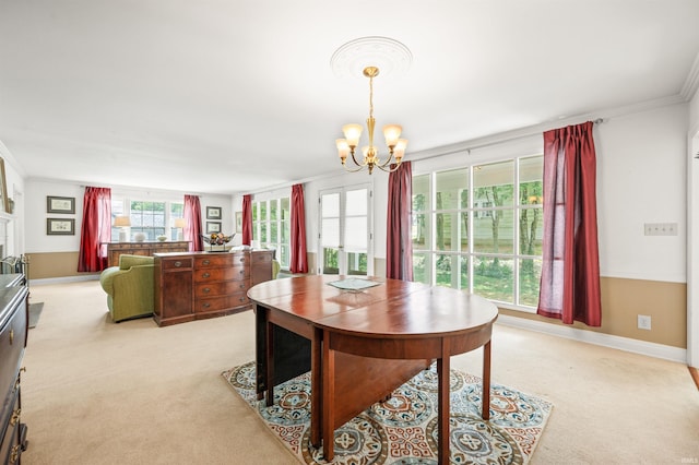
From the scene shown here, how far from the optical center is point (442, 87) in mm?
2348

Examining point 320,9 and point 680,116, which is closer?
point 320,9

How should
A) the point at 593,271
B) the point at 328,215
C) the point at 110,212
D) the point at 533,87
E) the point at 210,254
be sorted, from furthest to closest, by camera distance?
the point at 110,212 → the point at 328,215 → the point at 210,254 → the point at 593,271 → the point at 533,87

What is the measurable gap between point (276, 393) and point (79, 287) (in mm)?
6304

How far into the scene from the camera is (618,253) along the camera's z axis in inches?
112

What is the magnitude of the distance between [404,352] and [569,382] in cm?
182

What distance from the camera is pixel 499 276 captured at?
12.0 feet

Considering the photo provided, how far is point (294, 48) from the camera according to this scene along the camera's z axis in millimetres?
1835

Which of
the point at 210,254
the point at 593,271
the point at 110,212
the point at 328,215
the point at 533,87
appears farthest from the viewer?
the point at 110,212

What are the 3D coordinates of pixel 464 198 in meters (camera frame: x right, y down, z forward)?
(1.53, -0.46, 3.89)

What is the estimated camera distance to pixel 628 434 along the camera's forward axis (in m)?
1.64

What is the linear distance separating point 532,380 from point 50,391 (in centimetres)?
350

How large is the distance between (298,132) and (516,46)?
7.53 feet

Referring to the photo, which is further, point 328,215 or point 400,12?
point 328,215

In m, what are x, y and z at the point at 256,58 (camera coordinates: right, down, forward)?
(-0.62, -1.16, 1.95)

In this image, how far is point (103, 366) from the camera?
246 cm

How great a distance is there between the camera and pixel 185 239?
824 cm

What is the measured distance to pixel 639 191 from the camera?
2.73 meters

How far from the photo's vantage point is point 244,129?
10.9 ft

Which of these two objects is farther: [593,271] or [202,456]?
[593,271]

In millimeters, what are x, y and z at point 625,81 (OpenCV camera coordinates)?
(2142, -1175, 2281)

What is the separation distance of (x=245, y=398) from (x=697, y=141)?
4030 millimetres

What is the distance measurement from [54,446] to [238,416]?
903 mm
